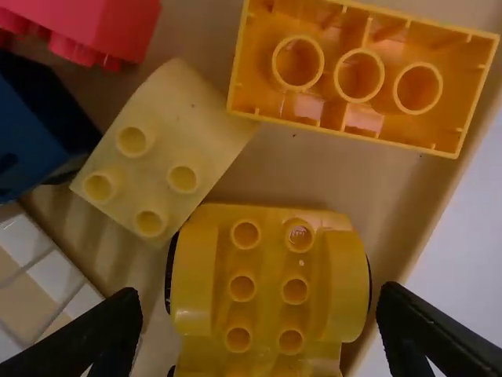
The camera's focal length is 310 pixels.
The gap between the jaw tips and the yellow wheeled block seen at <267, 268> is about 1.2 centimeters.
